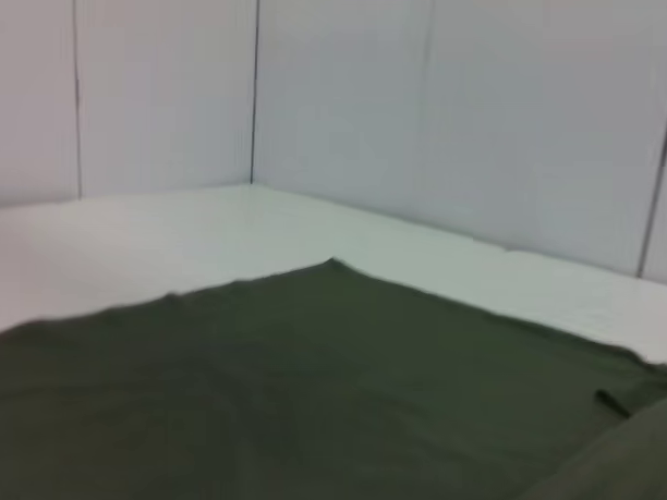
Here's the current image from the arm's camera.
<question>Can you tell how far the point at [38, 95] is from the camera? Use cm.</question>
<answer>101.4</answer>
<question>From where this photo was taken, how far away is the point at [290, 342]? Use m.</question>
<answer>0.597</answer>
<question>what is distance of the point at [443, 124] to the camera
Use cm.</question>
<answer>108.1</answer>
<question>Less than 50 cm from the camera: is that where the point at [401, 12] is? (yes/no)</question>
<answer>no</answer>
